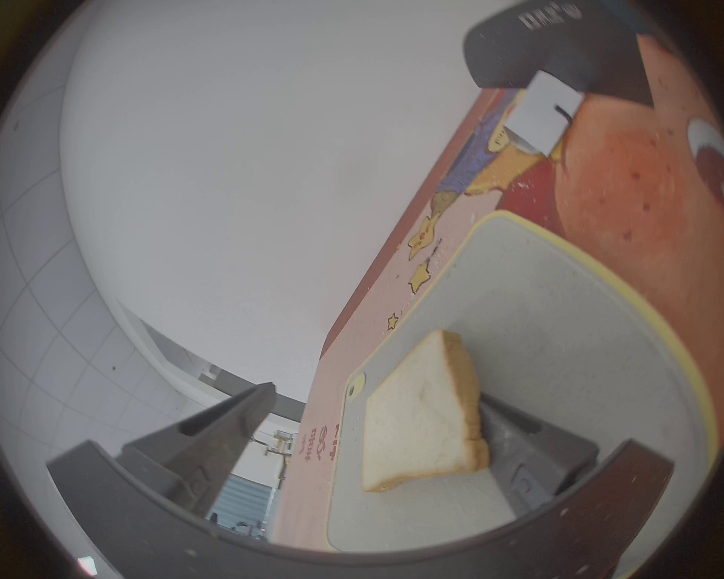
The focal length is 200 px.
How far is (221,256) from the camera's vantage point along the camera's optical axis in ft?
1.639

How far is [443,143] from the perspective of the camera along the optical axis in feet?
0.909

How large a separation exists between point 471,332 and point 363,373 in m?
0.152

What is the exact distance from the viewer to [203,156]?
0.318m

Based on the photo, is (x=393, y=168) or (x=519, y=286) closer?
(x=519, y=286)

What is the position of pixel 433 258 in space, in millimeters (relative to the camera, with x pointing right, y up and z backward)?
(72, 30, -185)

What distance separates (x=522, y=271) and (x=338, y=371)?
313 mm

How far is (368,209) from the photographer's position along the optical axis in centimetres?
37.6

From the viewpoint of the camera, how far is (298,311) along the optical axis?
0.598 m

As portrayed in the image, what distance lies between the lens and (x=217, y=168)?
339 millimetres

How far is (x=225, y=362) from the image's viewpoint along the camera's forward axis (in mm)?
1011

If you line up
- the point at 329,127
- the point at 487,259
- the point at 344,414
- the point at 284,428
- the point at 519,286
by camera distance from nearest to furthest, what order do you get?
the point at 519,286 < the point at 487,259 < the point at 344,414 < the point at 329,127 < the point at 284,428

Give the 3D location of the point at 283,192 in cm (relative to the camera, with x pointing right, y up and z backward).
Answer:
(-16.4, 20.5, -37.0)

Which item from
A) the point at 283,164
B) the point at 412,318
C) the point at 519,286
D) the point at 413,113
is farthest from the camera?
the point at 283,164

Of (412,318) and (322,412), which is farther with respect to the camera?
(322,412)

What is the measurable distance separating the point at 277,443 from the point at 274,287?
10.304 feet

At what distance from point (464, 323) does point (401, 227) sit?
270mm

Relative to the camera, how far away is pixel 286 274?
511 millimetres

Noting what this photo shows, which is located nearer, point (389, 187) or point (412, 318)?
point (412, 318)

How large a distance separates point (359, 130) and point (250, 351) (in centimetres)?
95.9

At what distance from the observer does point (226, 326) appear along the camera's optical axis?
2.413ft

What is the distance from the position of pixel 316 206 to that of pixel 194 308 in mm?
761

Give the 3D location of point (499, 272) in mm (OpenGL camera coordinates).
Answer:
(78, 9, -96)
